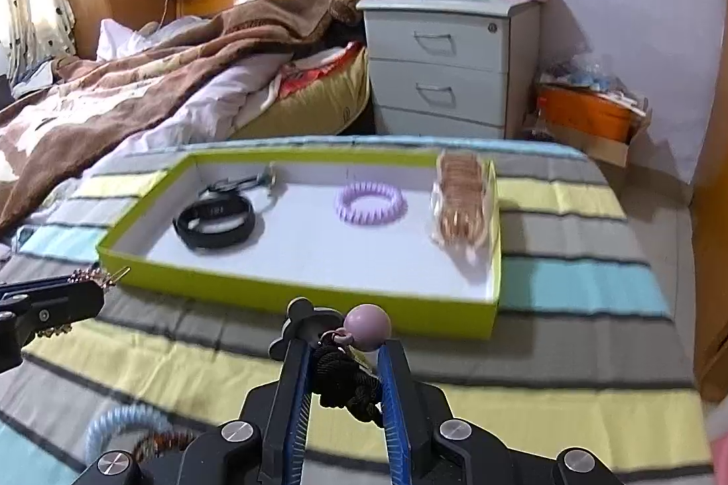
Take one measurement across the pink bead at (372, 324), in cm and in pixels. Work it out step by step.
Actual size ~ 1.2 cm
Endpoints: (352, 335), (388, 316)
Size in pixels = sqrt((388 - 352)**2 + (335 - 316)**2) = 41 px
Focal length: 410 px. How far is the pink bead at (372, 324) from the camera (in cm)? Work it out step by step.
Depth = focal length * actual size / size in pixels = 410 * 1.2 / 41 = 12.0 cm
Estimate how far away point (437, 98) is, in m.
0.976
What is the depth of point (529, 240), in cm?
26.8
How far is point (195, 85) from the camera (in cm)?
78.6
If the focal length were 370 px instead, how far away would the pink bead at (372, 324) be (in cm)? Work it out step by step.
Depth = focal length * actual size / size in pixels = 370 * 1.2 / 41 = 10.8 cm
